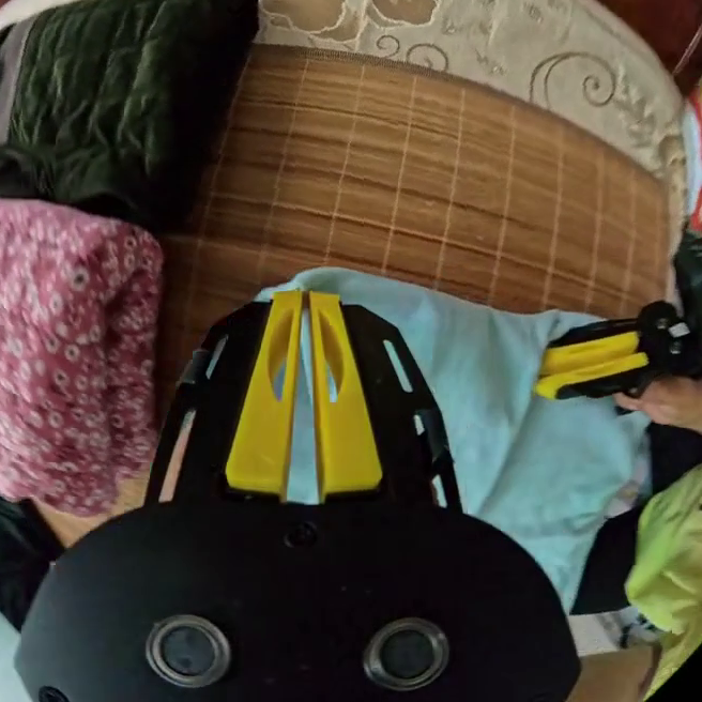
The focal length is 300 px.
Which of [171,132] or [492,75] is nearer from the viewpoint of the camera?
[171,132]

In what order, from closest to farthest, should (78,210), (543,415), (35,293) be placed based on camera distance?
(35,293) < (78,210) < (543,415)

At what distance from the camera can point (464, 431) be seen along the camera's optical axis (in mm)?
339

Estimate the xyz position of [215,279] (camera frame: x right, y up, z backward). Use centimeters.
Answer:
(-15.1, 7.7, -30.7)

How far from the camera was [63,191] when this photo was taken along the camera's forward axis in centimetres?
18.3

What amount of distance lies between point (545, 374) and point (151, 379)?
0.453 metres

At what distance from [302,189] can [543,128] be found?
32.7cm

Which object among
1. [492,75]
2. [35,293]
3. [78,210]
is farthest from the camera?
[492,75]

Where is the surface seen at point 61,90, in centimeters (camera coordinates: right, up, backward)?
(-30.9, 27.6, -13.8)

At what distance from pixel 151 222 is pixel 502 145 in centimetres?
40.1

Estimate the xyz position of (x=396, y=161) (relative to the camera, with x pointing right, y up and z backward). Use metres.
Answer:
(0.057, 0.203, -0.287)

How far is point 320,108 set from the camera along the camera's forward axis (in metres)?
0.263

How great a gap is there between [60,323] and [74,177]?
0.165 m

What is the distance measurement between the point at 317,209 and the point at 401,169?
105mm

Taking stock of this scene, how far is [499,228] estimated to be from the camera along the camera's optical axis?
1.030 feet

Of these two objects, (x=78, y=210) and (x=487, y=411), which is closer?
(x=78, y=210)

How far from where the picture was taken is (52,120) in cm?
15.3

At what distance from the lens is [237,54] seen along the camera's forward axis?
20.6cm

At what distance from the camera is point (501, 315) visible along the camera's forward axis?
31.5cm

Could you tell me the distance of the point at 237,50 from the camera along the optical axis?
20.2cm

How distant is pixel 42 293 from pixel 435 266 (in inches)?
15.00

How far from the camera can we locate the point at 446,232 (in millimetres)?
312

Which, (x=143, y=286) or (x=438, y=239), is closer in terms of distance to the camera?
(x=143, y=286)
